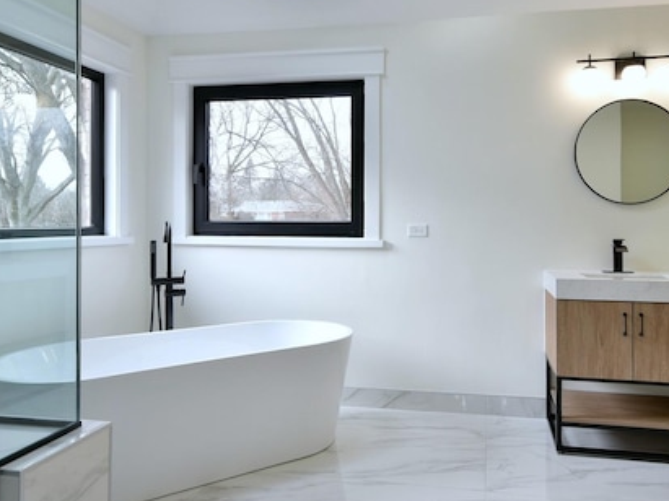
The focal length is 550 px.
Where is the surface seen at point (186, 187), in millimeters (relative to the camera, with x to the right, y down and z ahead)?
(-964, -416, 3697)

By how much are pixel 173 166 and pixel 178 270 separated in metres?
0.69

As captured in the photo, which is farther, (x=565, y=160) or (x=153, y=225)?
(x=153, y=225)

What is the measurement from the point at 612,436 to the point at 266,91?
2836 mm

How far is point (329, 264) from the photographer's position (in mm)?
3470

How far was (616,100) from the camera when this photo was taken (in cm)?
294

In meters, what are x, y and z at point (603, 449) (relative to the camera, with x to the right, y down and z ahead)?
(1.28, 0.94, 2.58)

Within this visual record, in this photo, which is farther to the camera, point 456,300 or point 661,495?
point 456,300

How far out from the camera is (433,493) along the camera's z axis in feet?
7.23

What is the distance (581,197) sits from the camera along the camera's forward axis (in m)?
3.03

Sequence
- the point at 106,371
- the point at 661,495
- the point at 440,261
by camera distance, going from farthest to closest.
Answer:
the point at 440,261 > the point at 106,371 > the point at 661,495

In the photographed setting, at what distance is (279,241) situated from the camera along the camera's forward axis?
3523 mm

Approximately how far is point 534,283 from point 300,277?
4.67ft

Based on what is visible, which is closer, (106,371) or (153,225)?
(106,371)

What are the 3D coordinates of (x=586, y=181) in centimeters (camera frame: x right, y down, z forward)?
(142, -39, 300)

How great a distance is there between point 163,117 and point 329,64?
119cm

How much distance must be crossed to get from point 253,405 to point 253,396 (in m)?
0.04

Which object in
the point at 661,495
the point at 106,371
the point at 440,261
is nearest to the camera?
the point at 661,495

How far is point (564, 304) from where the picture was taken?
2.57 meters

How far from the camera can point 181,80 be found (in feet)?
12.0

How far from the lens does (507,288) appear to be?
125 inches

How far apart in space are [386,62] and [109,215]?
1955 mm

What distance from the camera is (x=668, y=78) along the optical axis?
286 cm
